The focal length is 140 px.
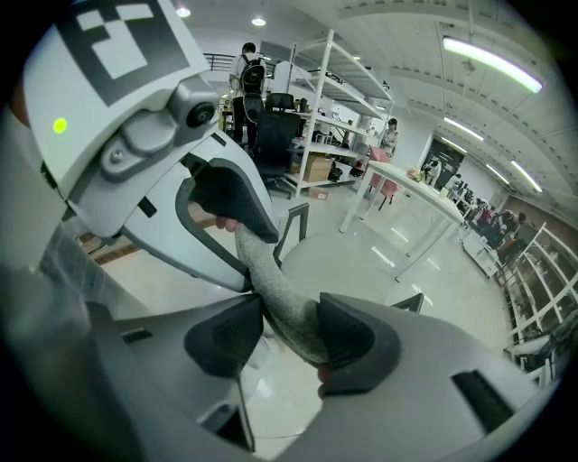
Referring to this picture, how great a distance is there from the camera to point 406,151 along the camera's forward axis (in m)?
3.479

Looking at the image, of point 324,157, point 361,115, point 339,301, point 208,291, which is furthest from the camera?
point 361,115

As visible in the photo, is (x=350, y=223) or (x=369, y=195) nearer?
(x=350, y=223)

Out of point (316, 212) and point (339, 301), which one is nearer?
point (339, 301)

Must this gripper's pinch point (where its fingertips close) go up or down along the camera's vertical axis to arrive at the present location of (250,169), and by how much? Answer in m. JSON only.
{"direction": "up", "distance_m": 0.110}

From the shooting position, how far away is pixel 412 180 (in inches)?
29.97

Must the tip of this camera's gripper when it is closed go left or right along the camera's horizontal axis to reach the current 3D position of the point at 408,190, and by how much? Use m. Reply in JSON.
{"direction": "right", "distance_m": 0.851}

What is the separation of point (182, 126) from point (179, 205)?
0.054m

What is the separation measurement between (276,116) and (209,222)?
1.338 metres

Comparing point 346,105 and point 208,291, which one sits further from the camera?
point 346,105

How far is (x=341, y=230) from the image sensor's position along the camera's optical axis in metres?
1.405

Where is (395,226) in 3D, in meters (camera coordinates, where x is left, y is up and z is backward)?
(-1.535, -0.004, -1.713)

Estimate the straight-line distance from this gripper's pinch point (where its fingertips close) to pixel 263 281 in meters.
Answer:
0.019

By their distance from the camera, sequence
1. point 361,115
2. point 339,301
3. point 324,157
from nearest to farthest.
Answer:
point 339,301 < point 324,157 < point 361,115

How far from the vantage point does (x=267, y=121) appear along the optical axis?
1.307 m

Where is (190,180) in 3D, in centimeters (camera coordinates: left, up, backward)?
(7.7, 3.6, -8.6)

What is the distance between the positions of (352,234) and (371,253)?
0.290 m

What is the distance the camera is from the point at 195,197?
0.427ft

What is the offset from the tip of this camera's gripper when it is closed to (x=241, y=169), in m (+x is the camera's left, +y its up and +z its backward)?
(0.040, 0.108, -0.013)

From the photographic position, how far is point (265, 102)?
123.2 centimetres

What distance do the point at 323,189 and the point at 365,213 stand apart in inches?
25.39

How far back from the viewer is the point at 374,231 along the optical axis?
153.1cm

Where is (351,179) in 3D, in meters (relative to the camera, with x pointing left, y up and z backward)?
(-1.151, 0.902, -2.365)

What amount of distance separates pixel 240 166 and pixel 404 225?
2.530 meters

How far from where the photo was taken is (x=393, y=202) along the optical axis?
2392mm

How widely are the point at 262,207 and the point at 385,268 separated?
142.3 cm

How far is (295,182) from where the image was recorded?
183.6 centimetres
